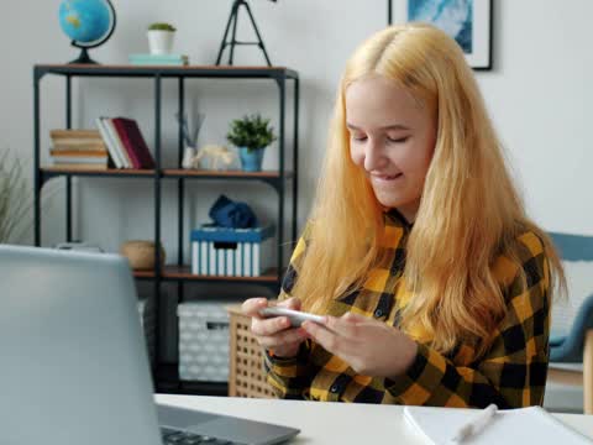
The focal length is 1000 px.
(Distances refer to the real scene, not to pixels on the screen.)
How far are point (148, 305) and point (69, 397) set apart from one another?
3.27 meters

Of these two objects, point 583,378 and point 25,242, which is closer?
point 583,378

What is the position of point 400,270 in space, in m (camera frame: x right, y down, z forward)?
(0.17, 0.08, 1.67)

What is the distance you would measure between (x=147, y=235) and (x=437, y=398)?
311 cm

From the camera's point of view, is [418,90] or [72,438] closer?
[72,438]

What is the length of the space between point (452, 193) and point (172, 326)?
3.01 m

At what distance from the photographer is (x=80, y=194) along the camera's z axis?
14.7 ft

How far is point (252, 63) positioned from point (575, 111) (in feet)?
4.50

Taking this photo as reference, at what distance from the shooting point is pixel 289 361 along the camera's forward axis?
160cm

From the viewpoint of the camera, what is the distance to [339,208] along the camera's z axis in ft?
5.65

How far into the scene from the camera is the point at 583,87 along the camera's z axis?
4107 millimetres

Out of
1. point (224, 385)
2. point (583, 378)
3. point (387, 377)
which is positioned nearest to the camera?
point (387, 377)

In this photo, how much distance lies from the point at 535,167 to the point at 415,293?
106 inches

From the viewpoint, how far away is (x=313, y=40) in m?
4.27

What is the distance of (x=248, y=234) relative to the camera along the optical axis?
4.06m

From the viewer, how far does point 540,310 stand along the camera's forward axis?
60.9 inches

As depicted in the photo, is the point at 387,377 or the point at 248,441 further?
the point at 387,377

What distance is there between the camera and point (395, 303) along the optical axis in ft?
5.36

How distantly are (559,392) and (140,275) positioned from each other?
71.3 inches

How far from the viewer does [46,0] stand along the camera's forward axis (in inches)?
174

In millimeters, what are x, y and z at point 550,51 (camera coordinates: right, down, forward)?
(1052, -709, 4115)

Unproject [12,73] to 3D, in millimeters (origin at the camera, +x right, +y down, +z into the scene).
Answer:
(-1254, -659, 4465)

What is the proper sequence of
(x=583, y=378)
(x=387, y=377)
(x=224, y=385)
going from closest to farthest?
(x=387, y=377)
(x=583, y=378)
(x=224, y=385)
